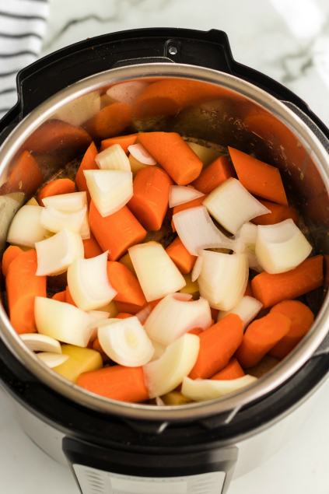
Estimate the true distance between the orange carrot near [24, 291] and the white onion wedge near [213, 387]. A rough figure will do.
14 centimeters

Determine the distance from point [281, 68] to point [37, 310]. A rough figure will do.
30 centimeters

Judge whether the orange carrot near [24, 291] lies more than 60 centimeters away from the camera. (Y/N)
N

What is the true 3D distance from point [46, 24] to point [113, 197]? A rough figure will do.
20 centimeters

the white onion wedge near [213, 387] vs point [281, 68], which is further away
Point [281, 68]

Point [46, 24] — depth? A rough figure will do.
59 centimeters

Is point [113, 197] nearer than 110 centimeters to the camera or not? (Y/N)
Y

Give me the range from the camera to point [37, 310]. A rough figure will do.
44 centimeters

